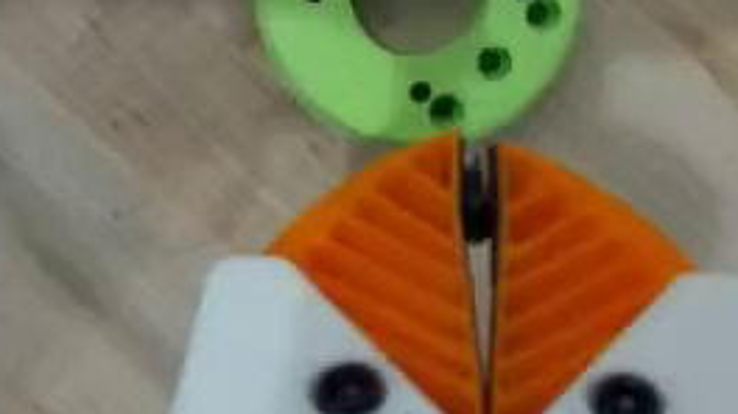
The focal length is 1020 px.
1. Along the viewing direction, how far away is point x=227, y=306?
15.5 cm
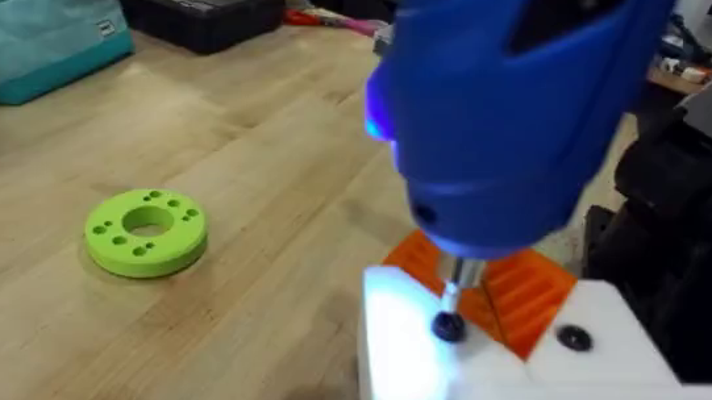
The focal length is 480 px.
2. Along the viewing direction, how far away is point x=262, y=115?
58.6 cm
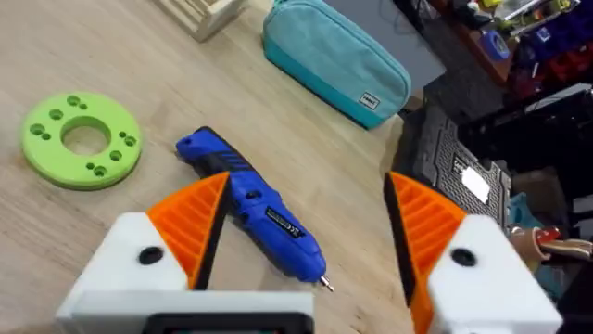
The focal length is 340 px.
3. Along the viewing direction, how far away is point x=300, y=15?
43.4 cm
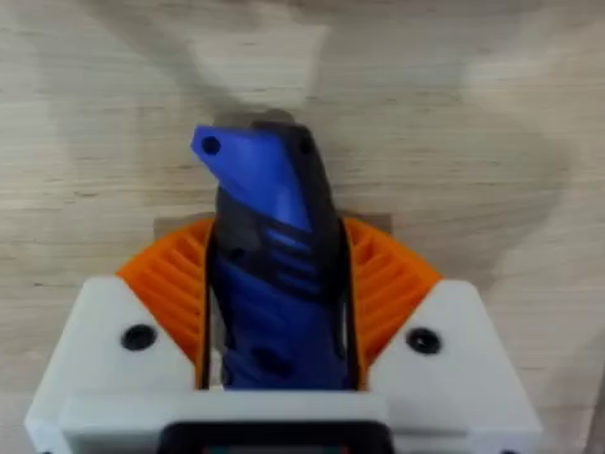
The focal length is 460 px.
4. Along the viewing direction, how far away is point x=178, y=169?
19.3 cm
